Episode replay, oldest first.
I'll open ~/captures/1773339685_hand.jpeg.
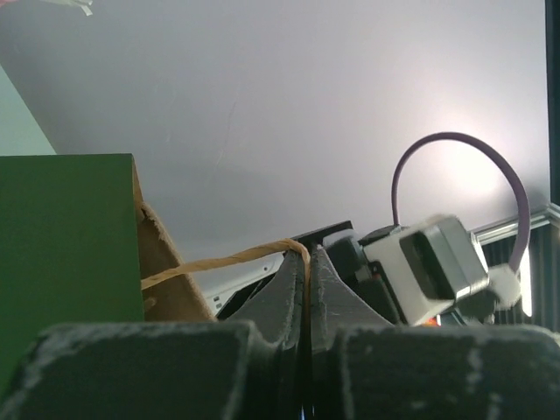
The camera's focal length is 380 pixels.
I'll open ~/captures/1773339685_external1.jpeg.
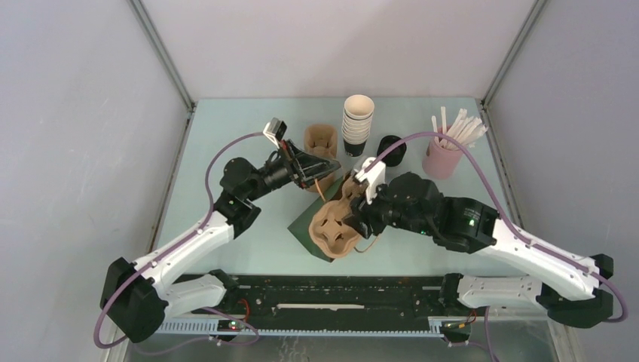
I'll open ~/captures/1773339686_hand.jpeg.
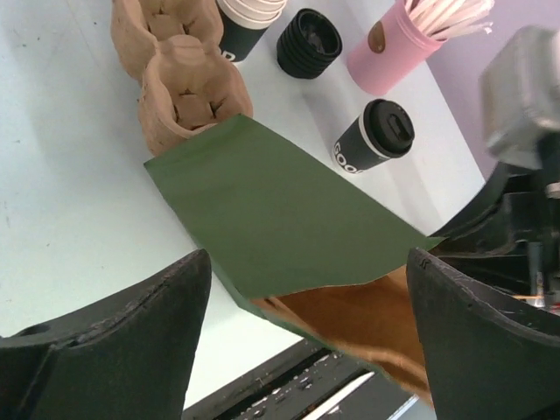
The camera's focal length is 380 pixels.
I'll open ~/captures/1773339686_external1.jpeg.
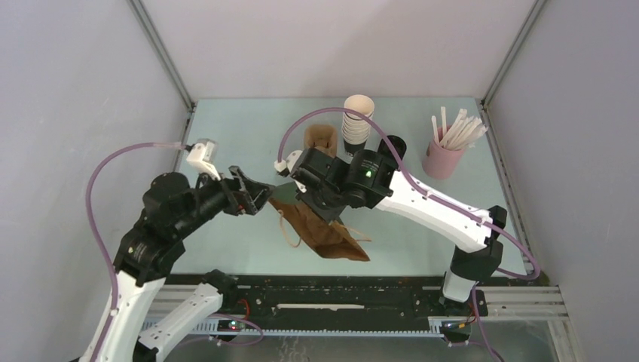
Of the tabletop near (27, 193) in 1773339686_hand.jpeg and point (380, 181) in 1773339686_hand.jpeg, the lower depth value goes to the tabletop near (27, 193) in 1773339686_hand.jpeg.
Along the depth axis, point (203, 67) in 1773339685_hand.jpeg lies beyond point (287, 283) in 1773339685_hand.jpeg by 58.7 cm.
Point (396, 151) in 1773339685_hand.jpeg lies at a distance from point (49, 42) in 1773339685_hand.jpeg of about 66.1 cm.
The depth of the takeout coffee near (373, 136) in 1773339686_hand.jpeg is 51.0 cm.
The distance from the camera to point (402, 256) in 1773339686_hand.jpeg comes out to 19.7 cm.
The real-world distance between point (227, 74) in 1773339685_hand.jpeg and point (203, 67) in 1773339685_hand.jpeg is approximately 4.4 cm.
